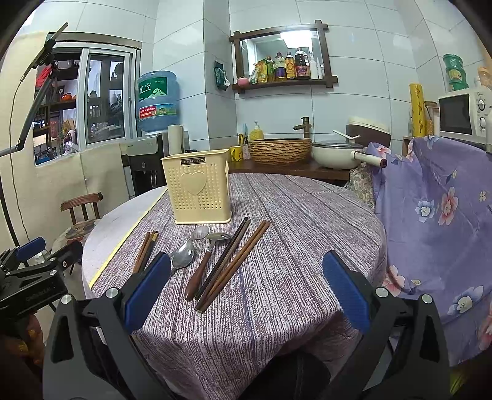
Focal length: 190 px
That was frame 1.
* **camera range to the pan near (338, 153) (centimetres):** 78.7
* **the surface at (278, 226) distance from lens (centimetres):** 38.2
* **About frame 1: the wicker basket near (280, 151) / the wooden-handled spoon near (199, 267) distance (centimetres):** 80.6
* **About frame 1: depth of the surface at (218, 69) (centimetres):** 103.6
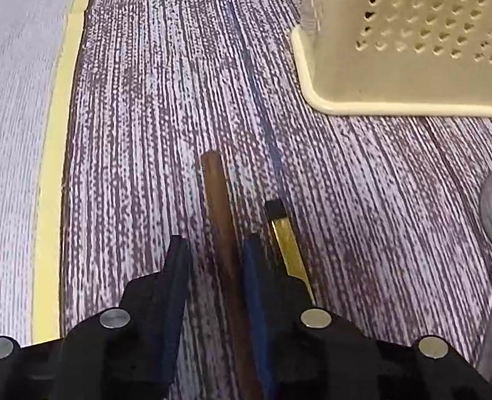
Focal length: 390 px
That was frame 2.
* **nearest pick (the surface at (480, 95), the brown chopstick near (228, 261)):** brown chopstick near (228, 261)
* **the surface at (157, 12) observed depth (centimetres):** 19.4
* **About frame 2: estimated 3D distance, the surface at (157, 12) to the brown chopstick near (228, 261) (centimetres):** 14.8
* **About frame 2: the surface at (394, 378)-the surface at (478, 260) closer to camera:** surface at (394, 378)
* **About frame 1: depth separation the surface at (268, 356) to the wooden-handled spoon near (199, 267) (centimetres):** 9.4
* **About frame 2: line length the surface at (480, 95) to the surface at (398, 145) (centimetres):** 5.4
